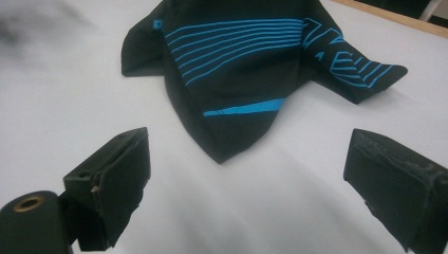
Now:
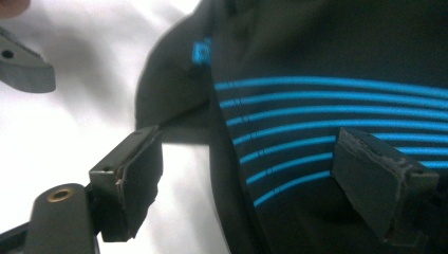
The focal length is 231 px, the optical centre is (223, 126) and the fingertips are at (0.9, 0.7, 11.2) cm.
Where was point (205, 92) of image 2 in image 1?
[160, 49]
